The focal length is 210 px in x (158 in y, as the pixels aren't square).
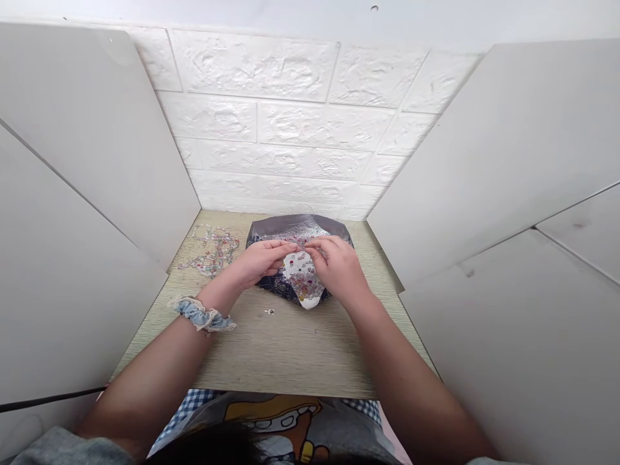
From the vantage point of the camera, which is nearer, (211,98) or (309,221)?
(211,98)

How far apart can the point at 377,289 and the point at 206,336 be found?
286 mm

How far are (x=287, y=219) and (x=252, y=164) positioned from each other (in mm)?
153

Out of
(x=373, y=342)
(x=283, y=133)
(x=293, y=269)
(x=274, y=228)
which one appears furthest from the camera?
(x=274, y=228)

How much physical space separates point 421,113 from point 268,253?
13.15 inches

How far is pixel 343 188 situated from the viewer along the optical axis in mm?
433

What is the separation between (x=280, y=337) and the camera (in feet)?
0.93

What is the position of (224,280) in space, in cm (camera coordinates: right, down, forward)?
(-10.3, 7.6, 23.4)

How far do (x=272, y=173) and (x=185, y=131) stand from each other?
0.541 feet

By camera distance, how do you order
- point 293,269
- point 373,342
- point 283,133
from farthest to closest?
1. point 293,269
2. point 283,133
3. point 373,342

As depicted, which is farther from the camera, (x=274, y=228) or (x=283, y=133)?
(x=274, y=228)

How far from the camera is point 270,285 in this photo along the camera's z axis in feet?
1.06

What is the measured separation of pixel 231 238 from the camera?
15.86 inches

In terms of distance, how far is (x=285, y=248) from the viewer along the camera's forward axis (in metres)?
0.28

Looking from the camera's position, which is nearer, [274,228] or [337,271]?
[337,271]

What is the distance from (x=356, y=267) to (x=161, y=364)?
10.00 inches

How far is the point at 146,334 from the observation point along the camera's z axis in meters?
0.25

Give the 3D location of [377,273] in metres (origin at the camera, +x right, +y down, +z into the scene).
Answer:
(0.121, 0.102, 0.406)

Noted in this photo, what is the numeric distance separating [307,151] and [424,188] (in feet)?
0.66

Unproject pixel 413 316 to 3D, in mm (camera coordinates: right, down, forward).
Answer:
(157, 173, 348)

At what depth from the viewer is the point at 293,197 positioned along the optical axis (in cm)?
44.7

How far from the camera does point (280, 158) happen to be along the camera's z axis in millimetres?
363

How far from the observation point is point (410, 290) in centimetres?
36.2
